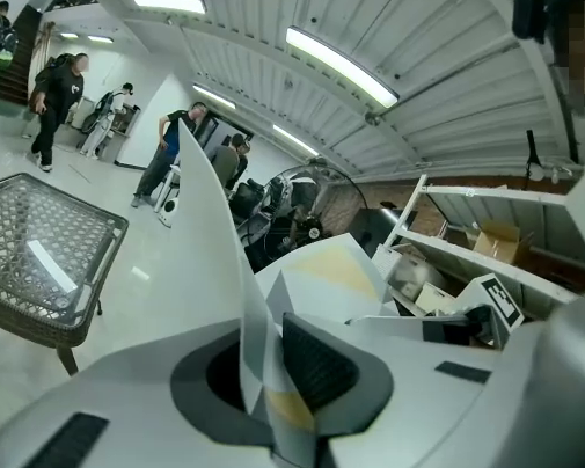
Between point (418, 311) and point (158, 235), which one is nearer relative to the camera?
point (418, 311)

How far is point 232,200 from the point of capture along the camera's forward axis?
3004mm

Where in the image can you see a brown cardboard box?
(501, 240)

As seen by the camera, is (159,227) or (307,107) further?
(307,107)

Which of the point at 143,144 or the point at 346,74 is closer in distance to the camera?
the point at 346,74

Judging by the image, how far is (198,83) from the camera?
3.09 meters

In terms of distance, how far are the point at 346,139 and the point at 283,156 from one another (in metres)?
2.26

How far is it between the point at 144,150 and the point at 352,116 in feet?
14.59

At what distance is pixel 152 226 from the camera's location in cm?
183.9

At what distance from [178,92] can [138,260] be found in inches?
167.48

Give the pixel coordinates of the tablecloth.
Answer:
[213,231]

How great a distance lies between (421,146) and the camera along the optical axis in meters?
2.11

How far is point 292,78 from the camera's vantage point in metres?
2.19

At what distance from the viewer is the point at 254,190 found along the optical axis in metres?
3.10

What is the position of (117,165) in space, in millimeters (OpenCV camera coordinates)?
(-3752, -1483, 2554)

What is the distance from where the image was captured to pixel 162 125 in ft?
5.95

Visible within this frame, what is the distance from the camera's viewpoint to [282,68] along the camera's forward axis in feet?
6.76

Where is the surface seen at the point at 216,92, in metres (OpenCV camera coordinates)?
(-1.787, -3.455, 3.251)

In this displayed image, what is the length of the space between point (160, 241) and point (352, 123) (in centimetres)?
337.8
